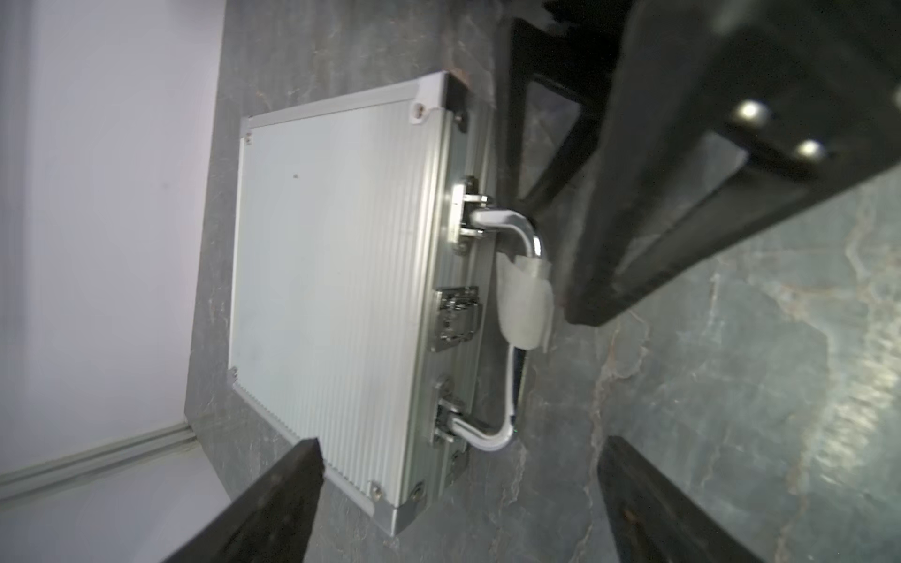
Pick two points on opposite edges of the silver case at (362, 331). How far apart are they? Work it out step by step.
Real size ~ 20.2 cm
Endpoints: (353, 499), (375, 89)
Apparent size = sqrt((375 - 353)**2 + (499 - 89)**2) = 411 px
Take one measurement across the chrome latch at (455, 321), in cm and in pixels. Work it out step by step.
Real size ~ 2.8 cm
Endpoints: (455, 345), (457, 287)
Apparent size = sqrt((457 - 455)**2 + (345 - 287)**2) = 58 px
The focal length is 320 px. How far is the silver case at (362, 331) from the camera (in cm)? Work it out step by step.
Depth = focal length * real size / apparent size = 320 * 20.2 / 411 = 15.7 cm
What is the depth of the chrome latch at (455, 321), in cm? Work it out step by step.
Depth = focal length * real size / apparent size = 320 * 2.8 / 58 = 15.4 cm
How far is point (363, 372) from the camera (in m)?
0.165
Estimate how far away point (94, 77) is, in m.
0.384
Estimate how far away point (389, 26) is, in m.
0.246
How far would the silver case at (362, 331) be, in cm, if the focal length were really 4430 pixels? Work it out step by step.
Depth = focal length * real size / apparent size = 4430 * 20.2 / 411 = 217.7 cm
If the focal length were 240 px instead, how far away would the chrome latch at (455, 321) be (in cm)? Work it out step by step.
Depth = focal length * real size / apparent size = 240 * 2.8 / 58 = 11.6 cm
